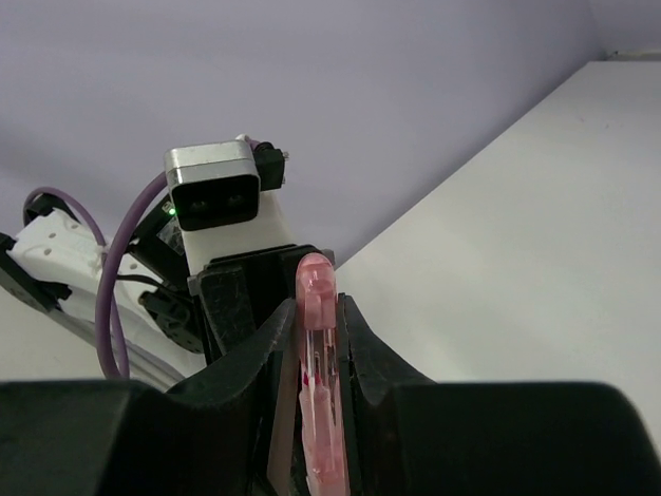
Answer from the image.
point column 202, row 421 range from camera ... 0.045 metres.
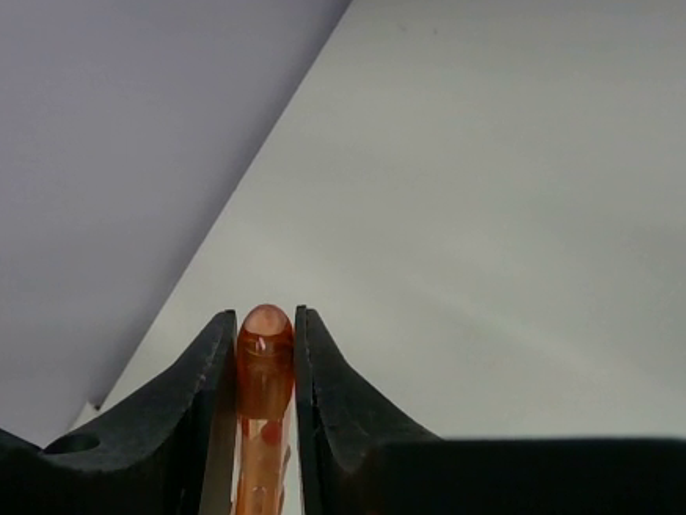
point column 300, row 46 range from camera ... 0.750 metres.
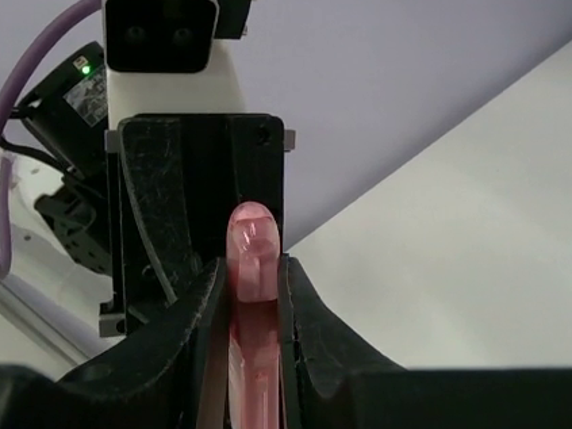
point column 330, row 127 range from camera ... 0.765 metres.
